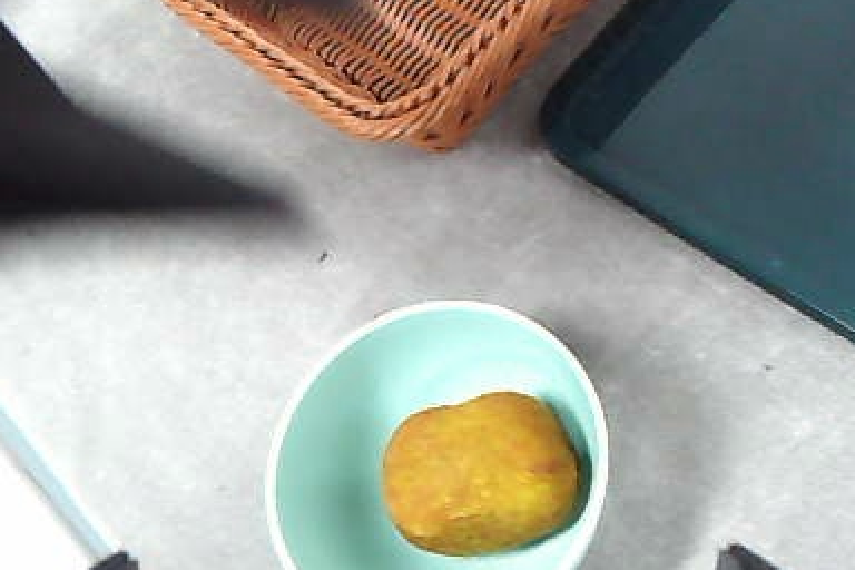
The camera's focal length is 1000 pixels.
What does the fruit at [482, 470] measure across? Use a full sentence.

From the image, the width of the fruit at [482, 470] is estimated at 68 mm.

